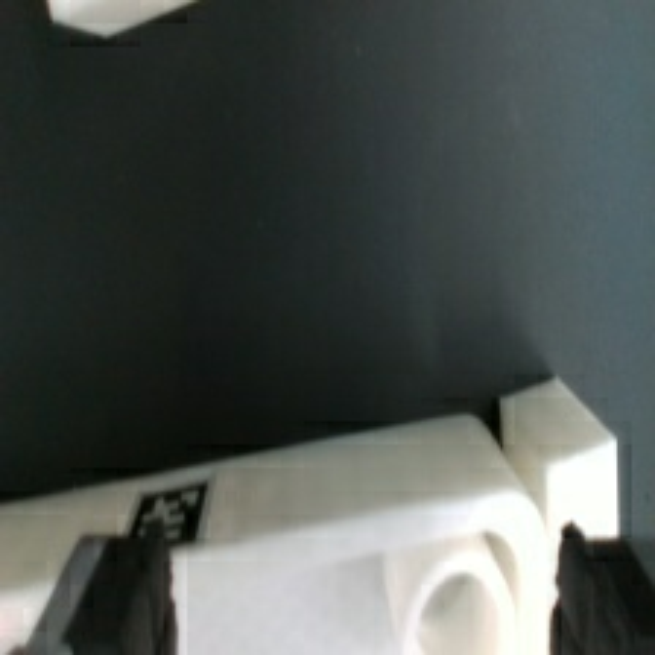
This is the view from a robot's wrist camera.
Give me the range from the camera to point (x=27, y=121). 13.3 cm
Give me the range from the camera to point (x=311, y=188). 14.3 cm
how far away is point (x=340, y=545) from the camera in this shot 12.7 cm
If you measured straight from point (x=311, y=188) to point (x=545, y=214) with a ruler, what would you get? 7.6 cm
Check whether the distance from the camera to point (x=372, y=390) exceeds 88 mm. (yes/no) Yes
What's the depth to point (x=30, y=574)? 12.7 cm
